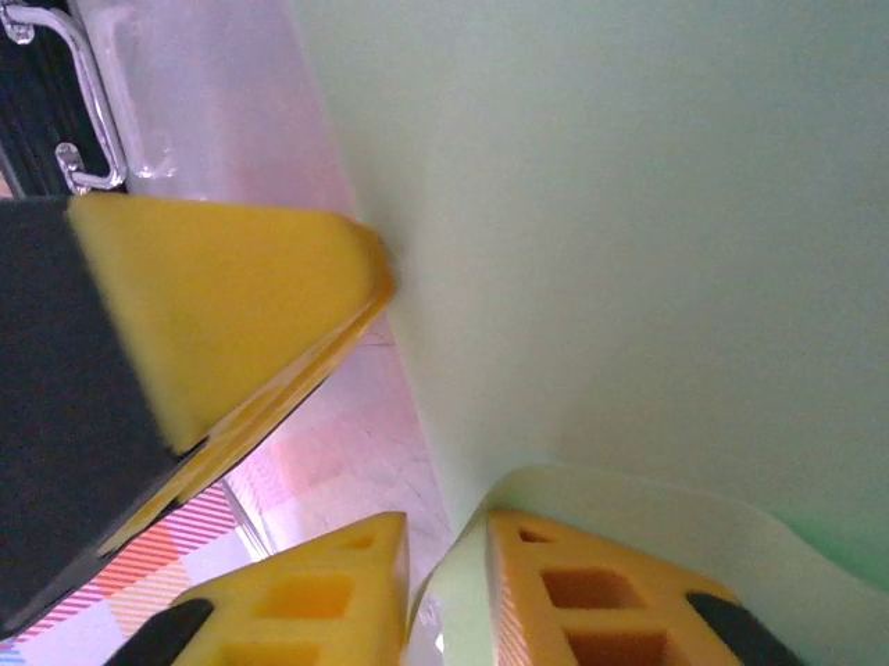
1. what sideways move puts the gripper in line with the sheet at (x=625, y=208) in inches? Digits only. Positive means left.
-0.7
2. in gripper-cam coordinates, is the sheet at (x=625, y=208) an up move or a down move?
up
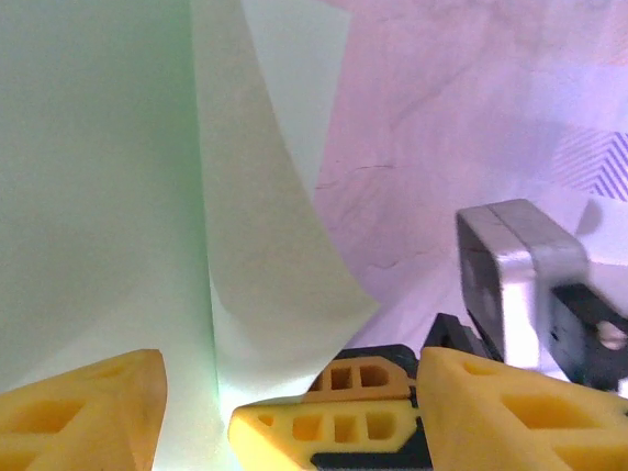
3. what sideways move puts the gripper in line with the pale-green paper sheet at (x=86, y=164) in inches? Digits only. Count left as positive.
1.7
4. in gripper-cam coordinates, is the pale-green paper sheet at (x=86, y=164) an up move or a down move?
up
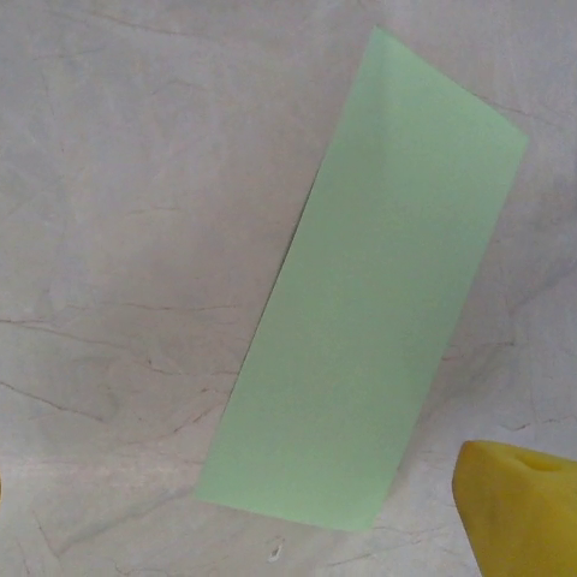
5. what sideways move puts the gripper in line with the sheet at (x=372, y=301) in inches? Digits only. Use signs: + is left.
-2.6
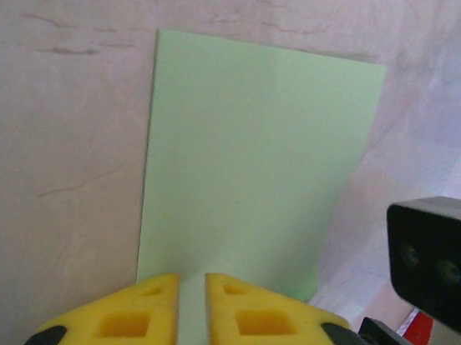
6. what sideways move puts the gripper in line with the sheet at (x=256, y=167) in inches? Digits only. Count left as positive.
-0.8
